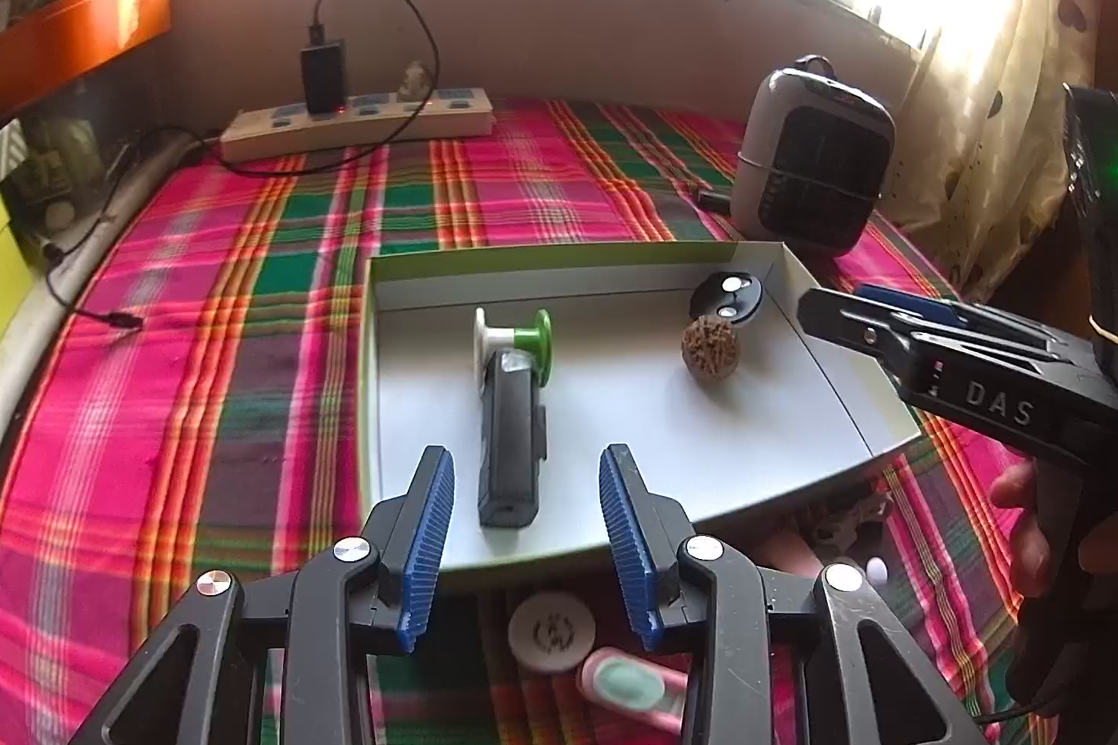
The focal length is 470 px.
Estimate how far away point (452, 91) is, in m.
0.422
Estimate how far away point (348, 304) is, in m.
0.238
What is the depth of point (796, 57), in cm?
47.9
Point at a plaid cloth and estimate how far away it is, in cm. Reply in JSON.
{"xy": [173, 450], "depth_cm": 16.7}
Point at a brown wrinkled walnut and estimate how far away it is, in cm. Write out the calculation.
Position in the image: (708, 343)
Endpoints: (709, 314), (709, 381)
Span in the image = 381 − 314 = 67 px
Real span ≈ 3.2 cm
Distance = focal length × real span ÷ span in the image = 470 × 3.2 ÷ 67 = 22.4 cm
